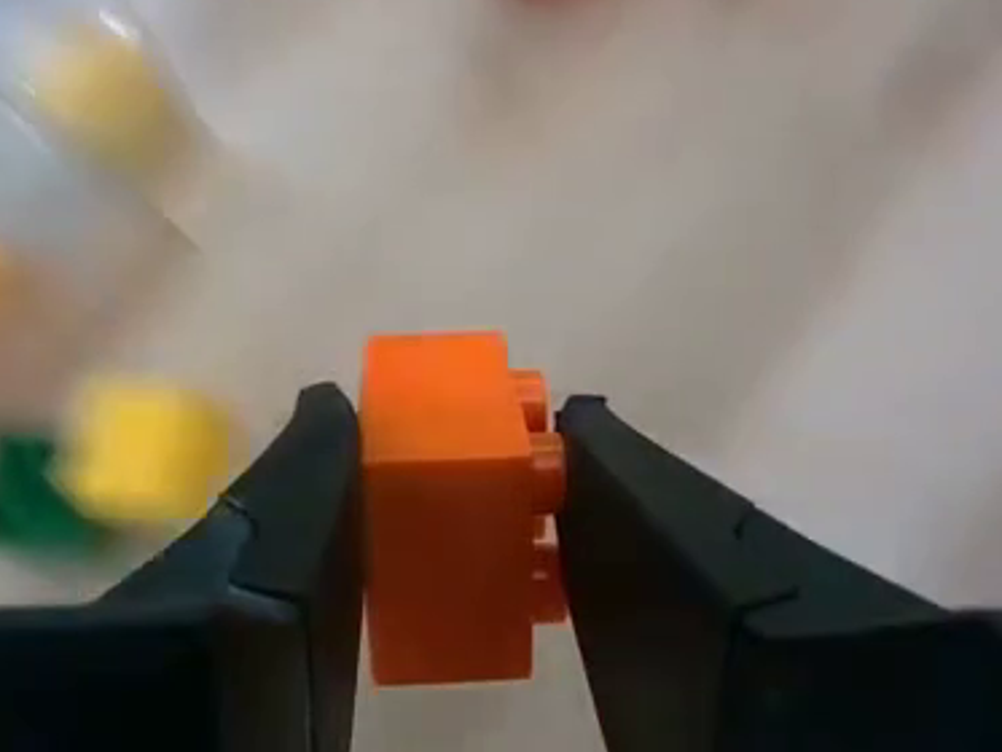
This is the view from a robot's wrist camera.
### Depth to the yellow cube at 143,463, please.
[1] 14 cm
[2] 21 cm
[2]

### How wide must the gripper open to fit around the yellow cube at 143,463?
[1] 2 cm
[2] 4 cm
[2]

